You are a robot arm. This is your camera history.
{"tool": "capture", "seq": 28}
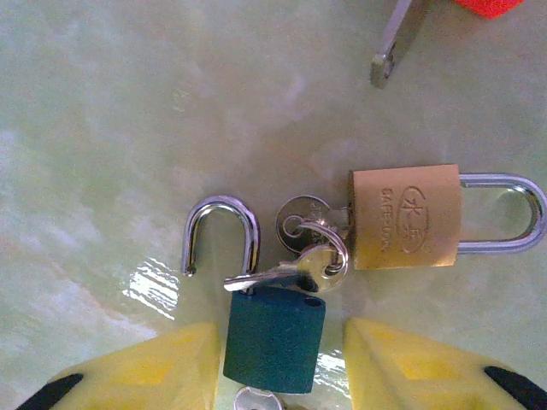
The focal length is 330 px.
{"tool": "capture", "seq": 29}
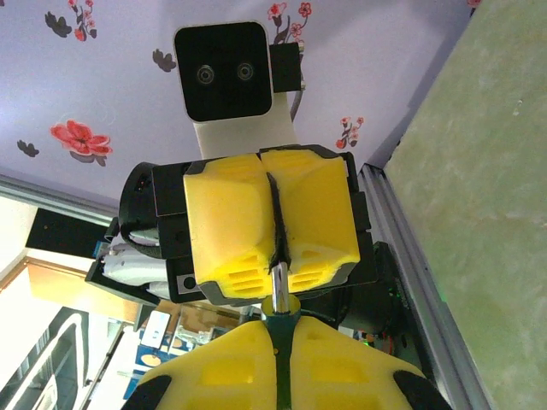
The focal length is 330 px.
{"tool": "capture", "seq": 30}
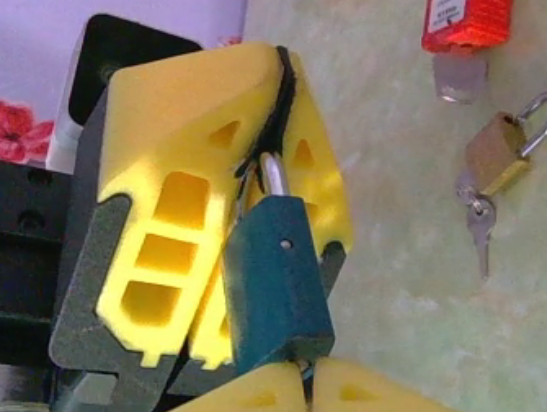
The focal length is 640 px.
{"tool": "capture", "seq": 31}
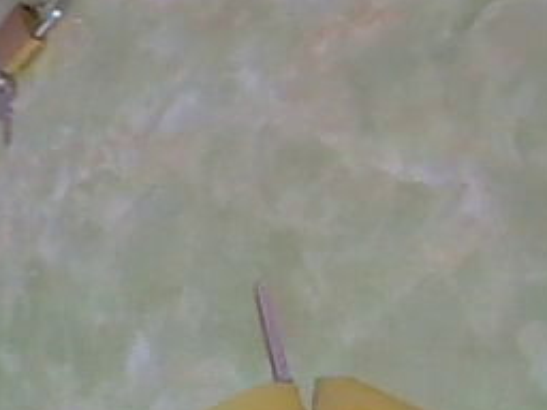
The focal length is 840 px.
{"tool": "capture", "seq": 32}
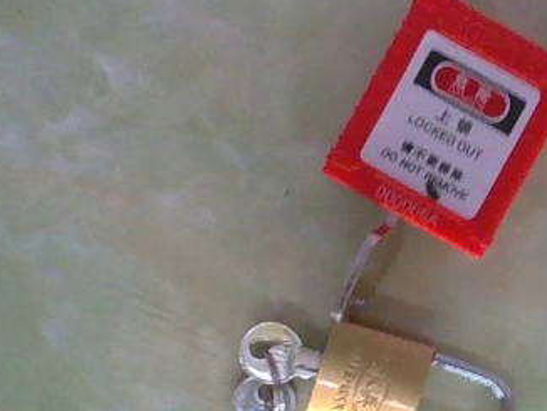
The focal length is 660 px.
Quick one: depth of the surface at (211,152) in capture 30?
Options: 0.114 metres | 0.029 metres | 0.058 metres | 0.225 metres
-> 0.114 metres
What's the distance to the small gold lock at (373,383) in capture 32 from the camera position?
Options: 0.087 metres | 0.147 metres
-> 0.147 metres
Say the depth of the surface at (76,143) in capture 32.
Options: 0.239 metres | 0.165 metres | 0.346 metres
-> 0.165 metres
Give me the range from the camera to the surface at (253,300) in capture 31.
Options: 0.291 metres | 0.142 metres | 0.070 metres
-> 0.291 metres
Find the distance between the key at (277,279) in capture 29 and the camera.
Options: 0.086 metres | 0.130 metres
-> 0.086 metres
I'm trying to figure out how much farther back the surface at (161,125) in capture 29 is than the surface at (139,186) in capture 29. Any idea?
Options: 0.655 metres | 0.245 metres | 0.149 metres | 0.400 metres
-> 0.400 metres
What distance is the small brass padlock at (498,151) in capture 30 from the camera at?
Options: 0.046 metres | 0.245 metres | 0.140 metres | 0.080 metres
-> 0.245 metres
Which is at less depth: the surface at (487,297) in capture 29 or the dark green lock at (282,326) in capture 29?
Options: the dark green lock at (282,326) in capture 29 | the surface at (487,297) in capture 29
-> the dark green lock at (282,326) in capture 29
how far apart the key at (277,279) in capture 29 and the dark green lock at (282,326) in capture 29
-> 0.012 metres
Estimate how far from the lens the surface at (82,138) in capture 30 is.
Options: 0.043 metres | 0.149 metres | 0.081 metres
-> 0.149 metres
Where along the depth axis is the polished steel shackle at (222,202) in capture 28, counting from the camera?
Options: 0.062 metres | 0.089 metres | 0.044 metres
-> 0.089 metres
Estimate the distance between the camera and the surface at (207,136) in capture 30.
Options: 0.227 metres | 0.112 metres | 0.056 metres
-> 0.112 metres
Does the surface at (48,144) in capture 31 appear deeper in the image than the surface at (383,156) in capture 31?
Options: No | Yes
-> Yes
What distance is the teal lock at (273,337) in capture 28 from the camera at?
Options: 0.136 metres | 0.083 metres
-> 0.083 metres
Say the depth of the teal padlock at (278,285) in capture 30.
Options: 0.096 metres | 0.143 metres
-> 0.096 metres
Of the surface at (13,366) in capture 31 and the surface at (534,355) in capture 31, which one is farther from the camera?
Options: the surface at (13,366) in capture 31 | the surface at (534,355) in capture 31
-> the surface at (13,366) in capture 31
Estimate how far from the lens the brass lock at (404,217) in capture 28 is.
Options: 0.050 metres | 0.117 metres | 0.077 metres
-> 0.077 metres
